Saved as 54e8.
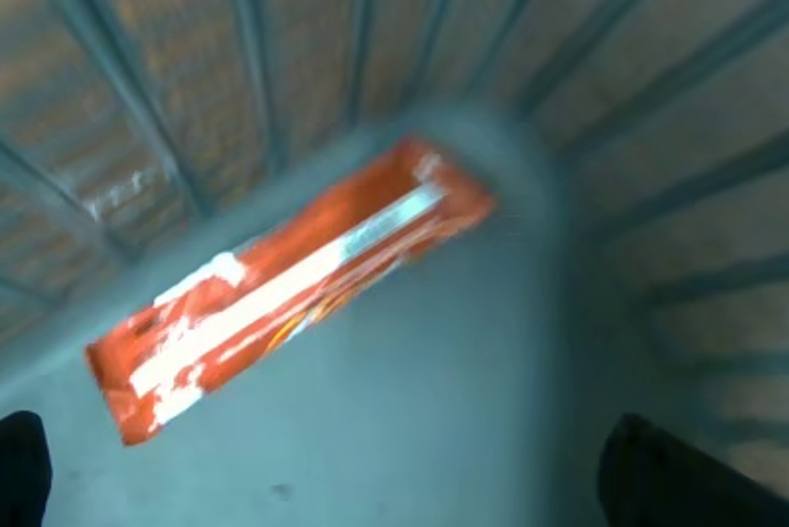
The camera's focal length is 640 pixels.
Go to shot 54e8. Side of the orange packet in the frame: left.
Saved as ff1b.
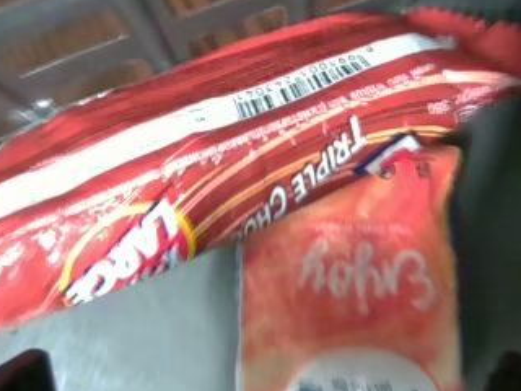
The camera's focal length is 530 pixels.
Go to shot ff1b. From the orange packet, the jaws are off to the left as seen in the photo.
